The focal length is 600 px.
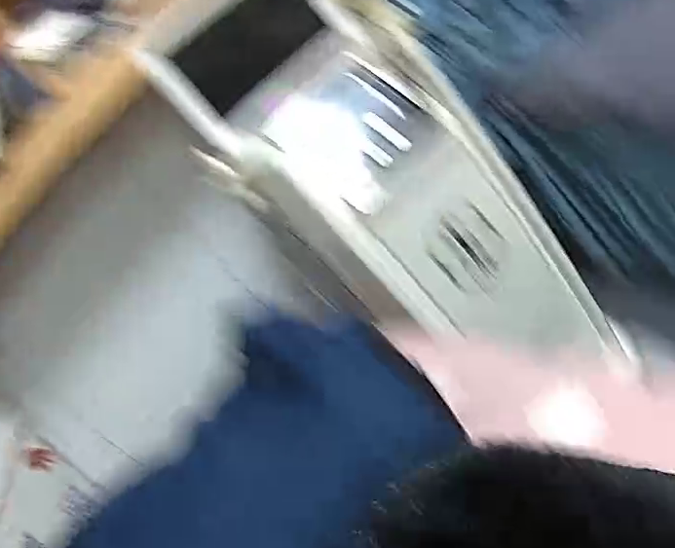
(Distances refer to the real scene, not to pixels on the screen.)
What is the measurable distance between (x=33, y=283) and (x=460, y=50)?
1191 mm

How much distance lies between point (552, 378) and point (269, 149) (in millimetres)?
575

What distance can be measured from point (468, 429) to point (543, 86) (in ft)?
2.984

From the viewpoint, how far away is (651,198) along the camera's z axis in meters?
1.090

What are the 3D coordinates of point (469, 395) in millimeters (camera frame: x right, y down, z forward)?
(147, 134, 642)

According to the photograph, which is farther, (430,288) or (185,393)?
(185,393)

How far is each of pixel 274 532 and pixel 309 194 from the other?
26.15 inches

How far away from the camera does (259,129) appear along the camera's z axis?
3.665 ft

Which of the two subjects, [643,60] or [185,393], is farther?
[185,393]

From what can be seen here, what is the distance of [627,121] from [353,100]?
49.9 cm

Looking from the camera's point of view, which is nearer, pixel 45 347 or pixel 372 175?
pixel 372 175

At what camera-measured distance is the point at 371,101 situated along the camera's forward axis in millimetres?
1017

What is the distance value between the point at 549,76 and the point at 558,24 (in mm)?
233

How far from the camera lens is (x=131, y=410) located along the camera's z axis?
5.173 feet

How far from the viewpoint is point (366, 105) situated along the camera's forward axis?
1016 mm

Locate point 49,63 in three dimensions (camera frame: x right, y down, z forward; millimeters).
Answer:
(-601, -452, 1081)

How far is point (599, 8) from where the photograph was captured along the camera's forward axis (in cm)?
129.5

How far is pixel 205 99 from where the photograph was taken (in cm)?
108.1

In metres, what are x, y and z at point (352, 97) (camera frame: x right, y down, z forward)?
(0.018, -0.311, 1.022)

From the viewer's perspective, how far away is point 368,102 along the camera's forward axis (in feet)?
3.336

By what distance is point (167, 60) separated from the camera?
3.427 ft
